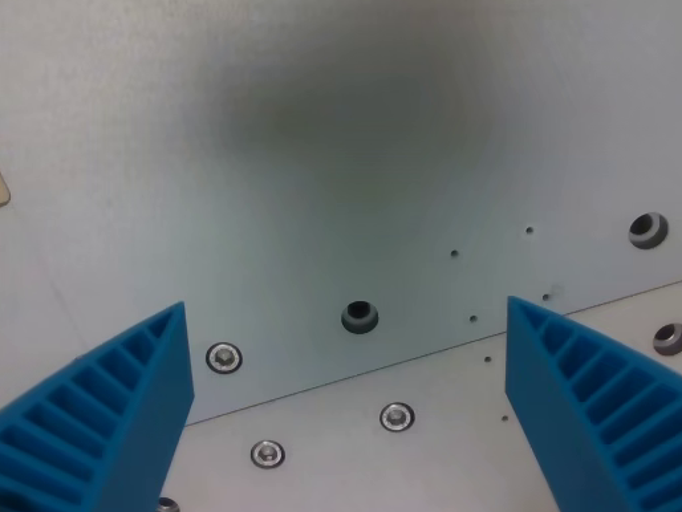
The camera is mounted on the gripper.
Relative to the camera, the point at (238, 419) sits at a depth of 553 millimeters.
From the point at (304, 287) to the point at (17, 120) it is 192 millimeters.
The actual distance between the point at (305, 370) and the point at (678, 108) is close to 281 millimeters.
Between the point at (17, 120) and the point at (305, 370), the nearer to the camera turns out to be the point at (17, 120).
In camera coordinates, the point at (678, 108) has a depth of 471 millimeters.
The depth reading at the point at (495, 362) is 541 millimeters.
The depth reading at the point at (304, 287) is 507 millimeters.
